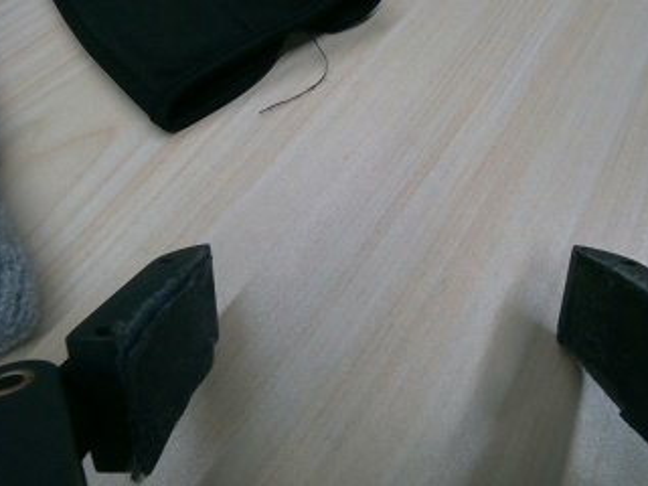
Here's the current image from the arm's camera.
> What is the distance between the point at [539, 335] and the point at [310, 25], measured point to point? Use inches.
4.9 inches
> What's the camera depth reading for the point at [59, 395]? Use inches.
2.3 inches
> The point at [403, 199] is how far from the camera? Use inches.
4.8 inches
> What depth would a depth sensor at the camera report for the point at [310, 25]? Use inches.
6.0 inches
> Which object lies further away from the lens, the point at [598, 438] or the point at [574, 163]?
the point at [574, 163]
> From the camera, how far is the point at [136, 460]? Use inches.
2.6 inches
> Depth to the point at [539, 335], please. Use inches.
4.0 inches
